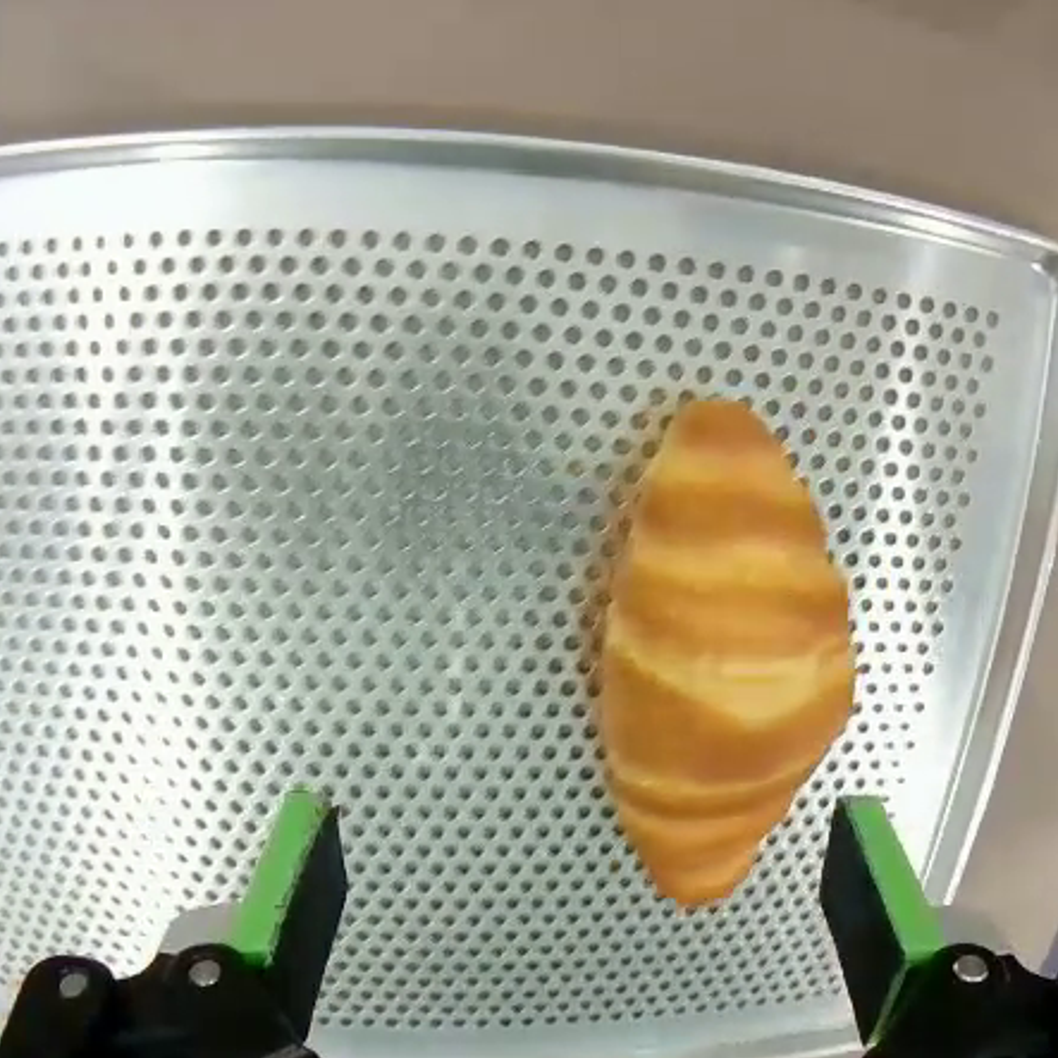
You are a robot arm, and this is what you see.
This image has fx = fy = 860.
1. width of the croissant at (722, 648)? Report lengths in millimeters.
66 millimeters
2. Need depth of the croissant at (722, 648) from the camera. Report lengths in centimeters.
20 centimeters
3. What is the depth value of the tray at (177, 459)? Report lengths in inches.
8 inches
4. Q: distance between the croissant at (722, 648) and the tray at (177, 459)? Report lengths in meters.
0.15 meters
